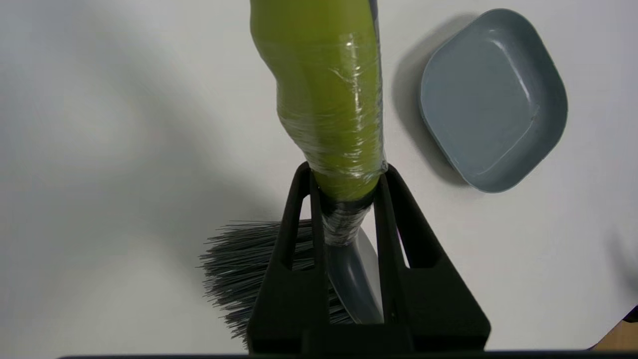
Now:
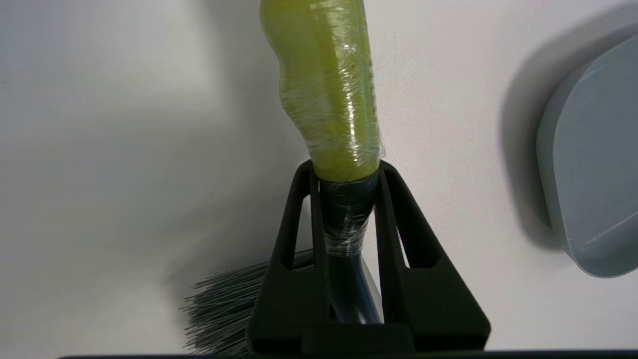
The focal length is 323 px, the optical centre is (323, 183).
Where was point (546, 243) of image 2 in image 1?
[455, 180]
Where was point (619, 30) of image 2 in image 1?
[456, 31]
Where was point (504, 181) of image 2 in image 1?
[408, 141]
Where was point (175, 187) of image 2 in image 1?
[188, 181]
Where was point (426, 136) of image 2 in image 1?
hidden
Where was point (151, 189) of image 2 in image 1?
[174, 184]
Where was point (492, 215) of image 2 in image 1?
[407, 165]
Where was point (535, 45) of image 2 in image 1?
[400, 51]
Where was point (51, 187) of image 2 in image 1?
[115, 193]
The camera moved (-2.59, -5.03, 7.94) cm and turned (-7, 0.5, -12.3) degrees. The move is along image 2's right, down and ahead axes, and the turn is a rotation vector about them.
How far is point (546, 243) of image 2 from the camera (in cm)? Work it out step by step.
In image 1: (455, 180)
Lens distortion: small
Corrected for the turn = (455, 180) rotated by (7, -0.5, 12.3) degrees = (454, 169)
Disparity in x = 454 − 546 = -92 px
Pixels from centre = 454 − 323 = 131 px
Depth = (focal length × move right − pixels from centre × move ahead) / disparity = (323 × (-2.59) − 131 × 7.94) / (-92) = (-836.57 − 1040.14) / (-92) = -1876.71 / (-92) = 20.4 cm
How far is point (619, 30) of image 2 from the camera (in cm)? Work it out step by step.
In image 1: (456, 31)
Lens distortion: small
Corrected for the turn = (456, 31) rotated by (7, -0.5, 12.3) degrees = (496, 15)
Disparity in x = 496 − 619 = -123 px
Pixels from centre = 496 − 323 = 173 px
Depth = (focal length × move right − pixels from centre × move ahead) / disparity = (323 × (-2.59) − 173 × 7.94) / (-123) = (-836.57 − 1373.62) / (-123) = -2210.19 / (-123) = 18.0 cm
